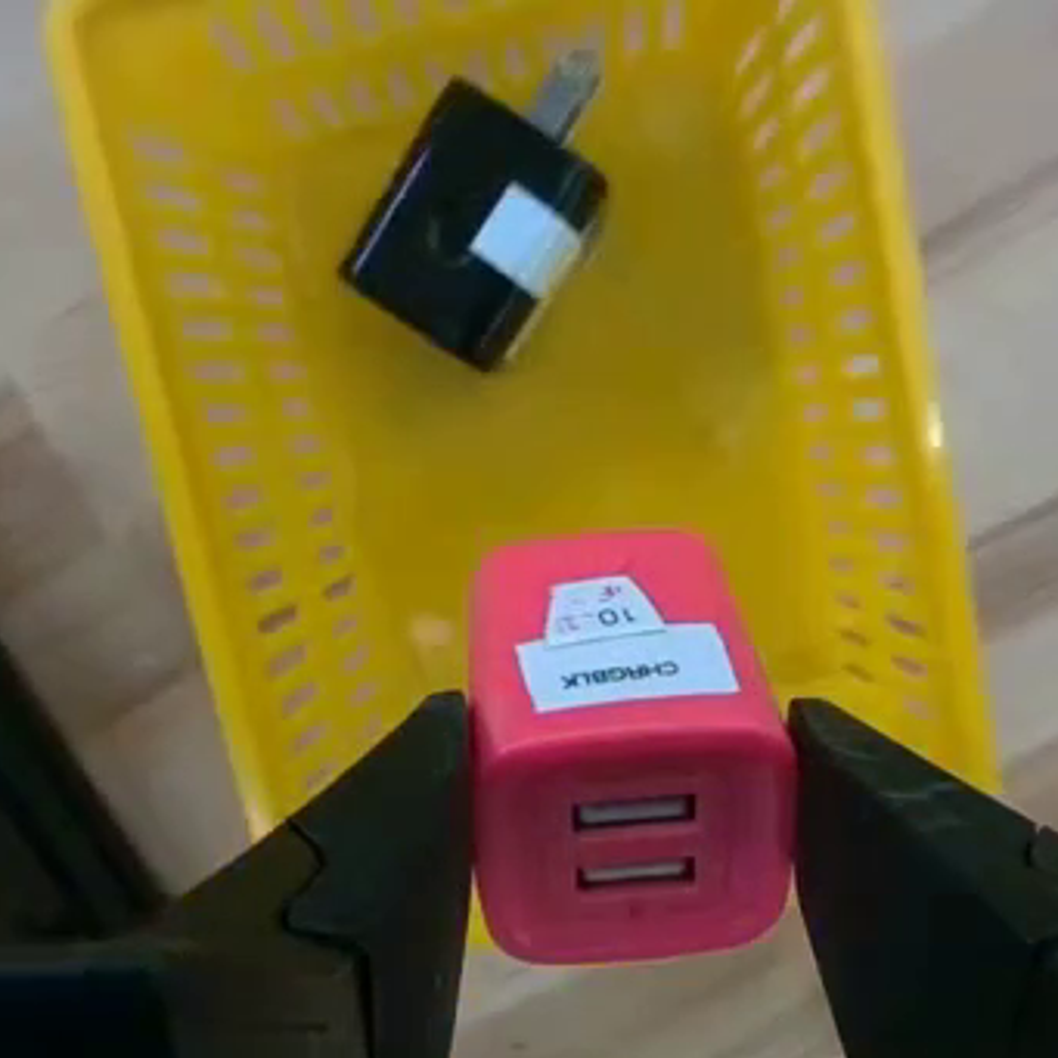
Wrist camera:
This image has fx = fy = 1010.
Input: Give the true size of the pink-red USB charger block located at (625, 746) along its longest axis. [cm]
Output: Around 5.0 cm long.
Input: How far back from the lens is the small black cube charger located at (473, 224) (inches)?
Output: About 8.3 in from the camera.
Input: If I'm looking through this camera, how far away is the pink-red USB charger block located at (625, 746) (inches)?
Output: I'd say 3.6 in.
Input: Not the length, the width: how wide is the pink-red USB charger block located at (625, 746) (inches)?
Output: 1.1 in
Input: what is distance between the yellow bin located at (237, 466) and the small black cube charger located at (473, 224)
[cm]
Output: 7.1 cm
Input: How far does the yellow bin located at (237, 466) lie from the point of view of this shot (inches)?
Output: Maybe 7.6 in.
